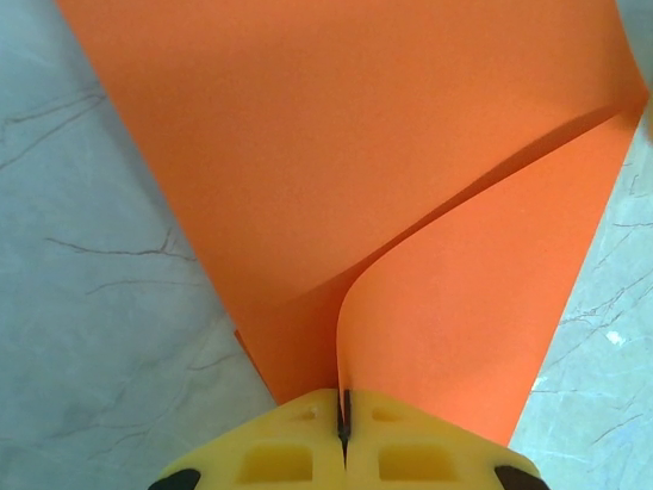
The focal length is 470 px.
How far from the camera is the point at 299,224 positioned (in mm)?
83

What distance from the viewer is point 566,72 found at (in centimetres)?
9.4

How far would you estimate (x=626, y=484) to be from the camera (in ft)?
0.449

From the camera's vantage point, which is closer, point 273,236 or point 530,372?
point 273,236

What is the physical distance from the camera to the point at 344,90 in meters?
0.080

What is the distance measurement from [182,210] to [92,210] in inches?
0.52

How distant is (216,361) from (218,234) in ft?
0.076

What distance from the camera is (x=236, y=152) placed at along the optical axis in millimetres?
76

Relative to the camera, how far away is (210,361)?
0.274 feet

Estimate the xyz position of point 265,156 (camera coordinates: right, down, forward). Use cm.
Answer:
(-1.0, -1.5, 7.8)

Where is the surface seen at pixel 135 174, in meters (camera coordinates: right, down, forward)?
(-0.029, -0.011, 0.072)

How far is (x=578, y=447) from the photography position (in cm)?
12.5

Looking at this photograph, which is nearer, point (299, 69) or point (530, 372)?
point (299, 69)

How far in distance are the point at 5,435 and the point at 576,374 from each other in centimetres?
12.3

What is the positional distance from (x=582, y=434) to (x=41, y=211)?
13.6 cm

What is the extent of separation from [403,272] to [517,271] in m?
0.029

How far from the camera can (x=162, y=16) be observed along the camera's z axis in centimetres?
6.8

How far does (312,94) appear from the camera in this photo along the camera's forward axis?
0.078 meters

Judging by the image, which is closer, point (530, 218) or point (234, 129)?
point (234, 129)

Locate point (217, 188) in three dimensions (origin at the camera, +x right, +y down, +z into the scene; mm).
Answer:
(-18, -9, 76)

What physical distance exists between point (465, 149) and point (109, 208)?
64 millimetres
